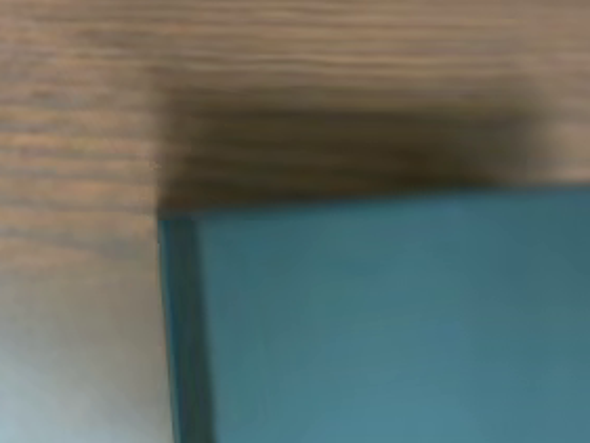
Is the spot at pixel column 143, row 391 more than 6 inches from where the picture was taken? (yes/no)
Yes

depth of the spot at pixel column 311, row 5
About 13.9 inches

Range to the spot at pixel column 68, row 217?
About 12.1 inches

I need to know which of the spot at pixel column 423, row 404 and the spot at pixel column 376, row 22 is farther from the camera.
The spot at pixel column 376, row 22

